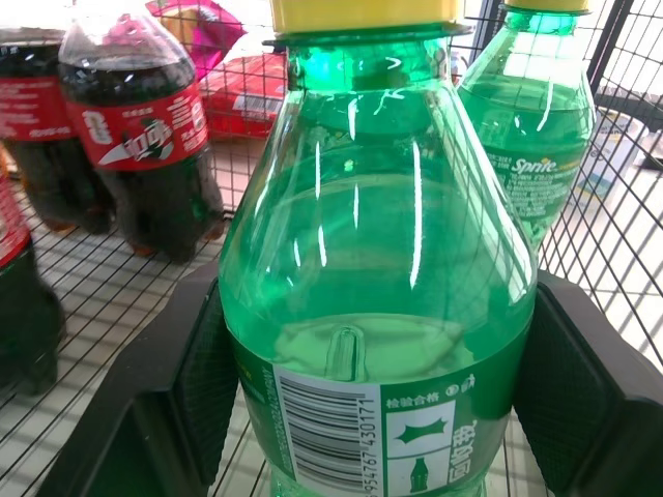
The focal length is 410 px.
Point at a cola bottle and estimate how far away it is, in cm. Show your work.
Location: (127, 75)
Edge pixels: (83, 142), (204, 115)
Apparent size = √((204 − 83)² + (142 − 115)²) = 124 px
True size ≈ 6.3 cm
Distance = focal length × true size ÷ apparent size = 410 × 6.3 ÷ 124 = 20.8 cm
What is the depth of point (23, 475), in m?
0.154
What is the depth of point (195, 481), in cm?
6.5
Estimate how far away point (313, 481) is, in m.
0.073
